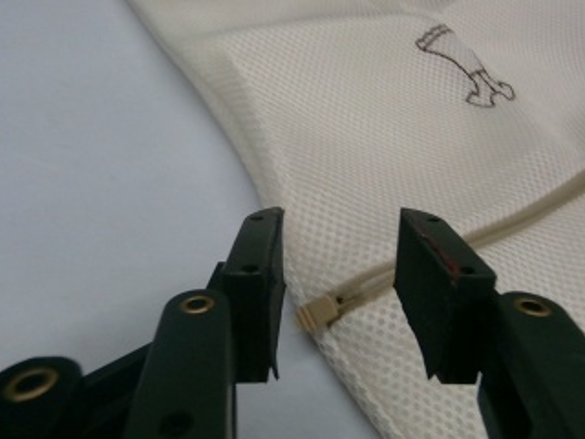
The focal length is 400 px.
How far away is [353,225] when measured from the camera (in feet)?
0.61

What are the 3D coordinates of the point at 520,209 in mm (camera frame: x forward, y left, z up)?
(212, -124, 5)

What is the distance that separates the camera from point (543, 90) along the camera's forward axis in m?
0.29

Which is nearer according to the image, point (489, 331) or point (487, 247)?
point (489, 331)

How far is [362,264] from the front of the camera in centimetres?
17.3

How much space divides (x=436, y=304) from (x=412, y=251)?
0.02 metres

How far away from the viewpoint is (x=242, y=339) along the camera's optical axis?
0.08m

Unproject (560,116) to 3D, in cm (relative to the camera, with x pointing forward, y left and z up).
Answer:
(27.3, -18.9, 7.3)

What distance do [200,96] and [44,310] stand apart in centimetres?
14.1

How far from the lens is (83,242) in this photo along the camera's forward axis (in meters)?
0.17

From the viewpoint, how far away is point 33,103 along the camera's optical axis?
0.22 m

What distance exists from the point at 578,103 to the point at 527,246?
0.15 meters

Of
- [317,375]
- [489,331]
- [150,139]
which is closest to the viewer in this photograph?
[489,331]

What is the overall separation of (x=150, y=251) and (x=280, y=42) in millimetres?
152

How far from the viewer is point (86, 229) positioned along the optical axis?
178mm

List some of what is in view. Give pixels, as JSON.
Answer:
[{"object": "mesh", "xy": [426, 117]}]

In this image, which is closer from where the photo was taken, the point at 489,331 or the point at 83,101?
the point at 489,331

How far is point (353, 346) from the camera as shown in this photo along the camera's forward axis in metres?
0.15
